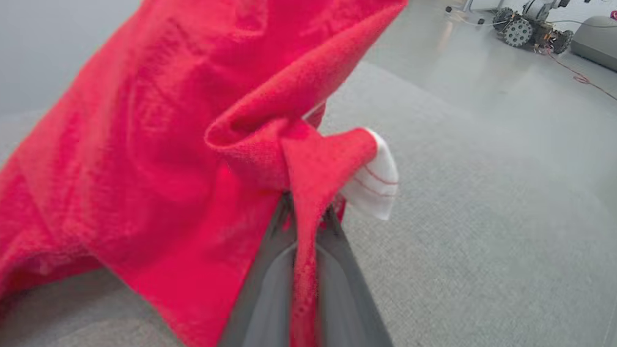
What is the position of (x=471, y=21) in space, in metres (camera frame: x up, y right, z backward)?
(1.251, 1.336, -2.468)

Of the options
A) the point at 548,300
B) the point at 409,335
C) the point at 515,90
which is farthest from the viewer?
the point at 515,90

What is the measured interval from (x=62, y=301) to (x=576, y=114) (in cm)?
193.9

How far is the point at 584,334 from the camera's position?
0.717ft

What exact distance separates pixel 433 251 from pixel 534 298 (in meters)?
0.085

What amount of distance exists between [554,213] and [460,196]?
0.367ft

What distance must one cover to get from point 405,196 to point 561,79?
7.100 feet

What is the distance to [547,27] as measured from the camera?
2.037 metres

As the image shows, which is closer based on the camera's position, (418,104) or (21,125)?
(21,125)

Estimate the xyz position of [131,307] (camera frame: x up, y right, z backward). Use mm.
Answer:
(-70, -92, -147)

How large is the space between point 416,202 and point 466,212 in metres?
0.051

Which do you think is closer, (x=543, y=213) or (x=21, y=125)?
(x=21, y=125)

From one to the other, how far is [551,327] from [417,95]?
34.6cm

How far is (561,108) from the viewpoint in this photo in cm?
145.2

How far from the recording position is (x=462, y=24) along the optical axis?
7.781ft

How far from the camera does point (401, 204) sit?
262 millimetres

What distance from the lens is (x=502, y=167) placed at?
35.5 cm

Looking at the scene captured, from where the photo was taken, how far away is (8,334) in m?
0.124

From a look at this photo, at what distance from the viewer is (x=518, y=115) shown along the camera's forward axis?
4.269ft

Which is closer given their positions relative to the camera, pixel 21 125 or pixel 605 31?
pixel 21 125

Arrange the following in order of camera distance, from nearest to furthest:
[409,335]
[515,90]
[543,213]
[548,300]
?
[409,335] < [548,300] < [543,213] < [515,90]

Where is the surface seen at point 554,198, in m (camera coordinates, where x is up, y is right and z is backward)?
(-0.028, 0.274, -0.335)

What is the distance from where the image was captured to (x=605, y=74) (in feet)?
6.750
